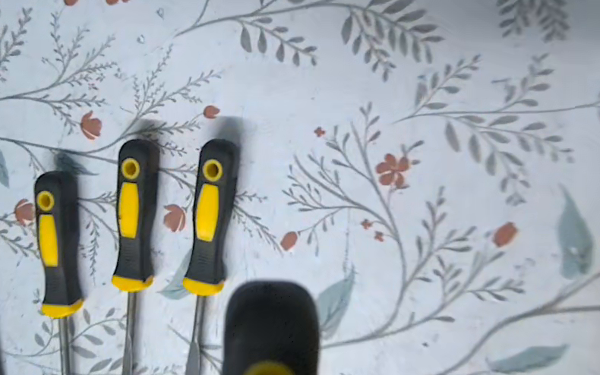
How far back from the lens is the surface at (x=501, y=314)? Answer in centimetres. 20.9 cm
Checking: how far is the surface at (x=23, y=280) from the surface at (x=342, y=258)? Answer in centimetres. 15.8 cm
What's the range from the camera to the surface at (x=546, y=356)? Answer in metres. 0.207 m
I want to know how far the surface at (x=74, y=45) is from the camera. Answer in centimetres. 23.1 cm
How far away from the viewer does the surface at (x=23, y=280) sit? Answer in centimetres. 24.7 cm
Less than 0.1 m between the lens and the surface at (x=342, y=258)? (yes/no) no
